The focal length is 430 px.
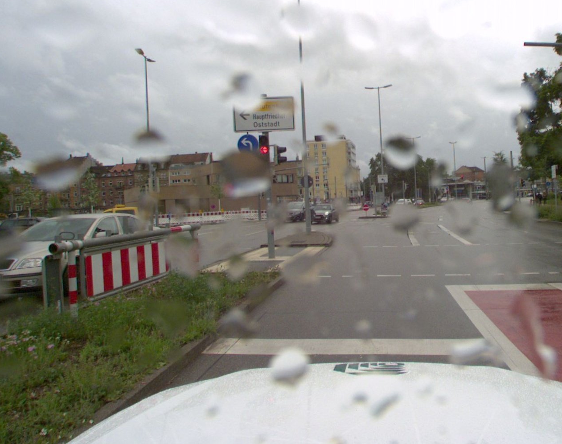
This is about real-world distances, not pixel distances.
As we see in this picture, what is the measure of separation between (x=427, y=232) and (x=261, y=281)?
47.5ft

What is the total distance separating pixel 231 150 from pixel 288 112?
6.23 ft

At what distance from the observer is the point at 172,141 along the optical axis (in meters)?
12.2

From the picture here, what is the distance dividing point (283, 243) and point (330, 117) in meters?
5.32

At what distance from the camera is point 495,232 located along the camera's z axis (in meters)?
17.5

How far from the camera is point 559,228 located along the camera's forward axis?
1794 centimetres

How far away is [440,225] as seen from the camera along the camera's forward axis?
955 inches

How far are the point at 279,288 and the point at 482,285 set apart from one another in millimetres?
3619

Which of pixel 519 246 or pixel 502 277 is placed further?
pixel 519 246

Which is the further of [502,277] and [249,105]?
[249,105]

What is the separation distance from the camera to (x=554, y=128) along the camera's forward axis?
40.5m

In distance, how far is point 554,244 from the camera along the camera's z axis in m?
12.5

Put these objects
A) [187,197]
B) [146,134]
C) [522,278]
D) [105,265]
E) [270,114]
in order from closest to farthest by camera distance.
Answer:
[105,265] < [522,278] < [270,114] < [146,134] < [187,197]

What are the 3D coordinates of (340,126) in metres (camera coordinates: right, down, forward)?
(1.76, -2.69, 12.16)

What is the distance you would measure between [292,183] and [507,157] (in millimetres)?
31234

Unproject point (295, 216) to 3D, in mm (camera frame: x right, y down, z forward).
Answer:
(1483, -443, 36118)

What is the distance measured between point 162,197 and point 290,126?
46925mm

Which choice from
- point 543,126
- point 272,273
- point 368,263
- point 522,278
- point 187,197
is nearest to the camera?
point 522,278

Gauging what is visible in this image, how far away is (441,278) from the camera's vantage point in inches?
315

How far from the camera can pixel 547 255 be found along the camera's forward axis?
33.5 ft

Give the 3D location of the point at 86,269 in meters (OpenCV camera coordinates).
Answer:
(-2.29, 0.56, 5.90)

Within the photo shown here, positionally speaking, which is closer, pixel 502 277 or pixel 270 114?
pixel 502 277

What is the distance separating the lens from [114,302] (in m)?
5.96
